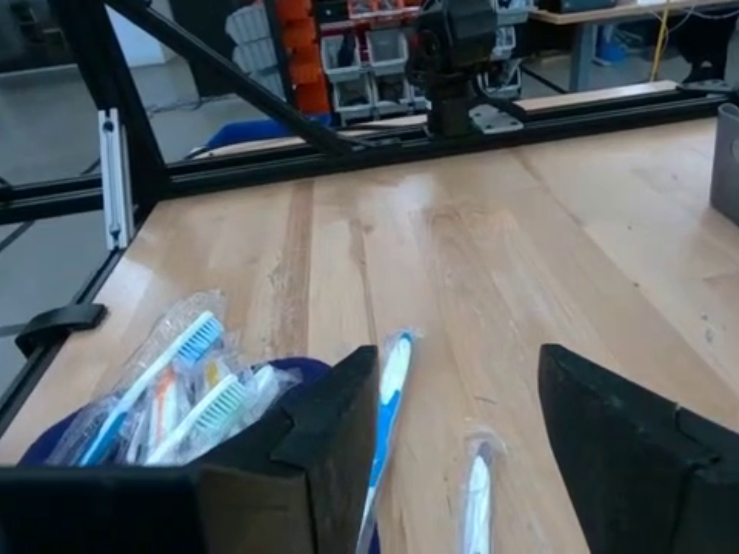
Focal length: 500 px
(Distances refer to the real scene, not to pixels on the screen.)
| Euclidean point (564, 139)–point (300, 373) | 46.0 cm |
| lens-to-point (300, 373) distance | 31.2 cm |
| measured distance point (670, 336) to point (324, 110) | 225.8 cm |
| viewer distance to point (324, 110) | 236.0 cm |
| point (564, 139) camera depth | 59.5 cm |
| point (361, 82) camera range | 211.1 cm |
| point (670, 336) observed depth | 29.4 cm |
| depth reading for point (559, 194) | 47.2 cm |
